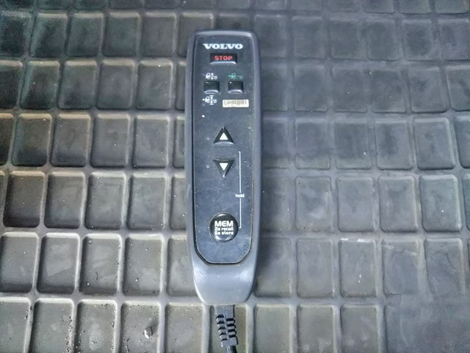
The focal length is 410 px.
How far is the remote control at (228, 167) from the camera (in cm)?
29.2
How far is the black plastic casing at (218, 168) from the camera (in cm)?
29.2
